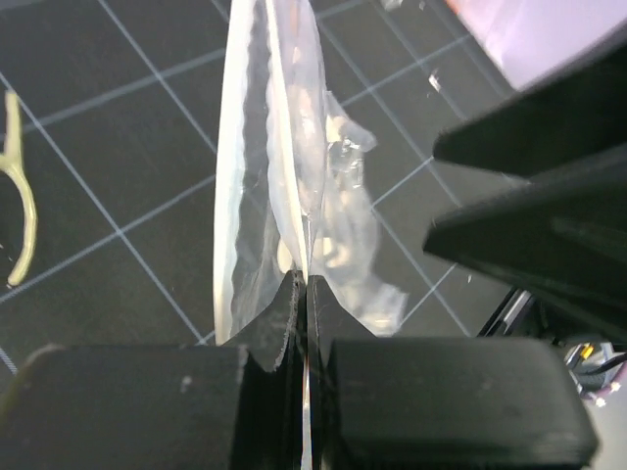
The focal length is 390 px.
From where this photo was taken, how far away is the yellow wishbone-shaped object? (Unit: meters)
Roughly 0.221m.

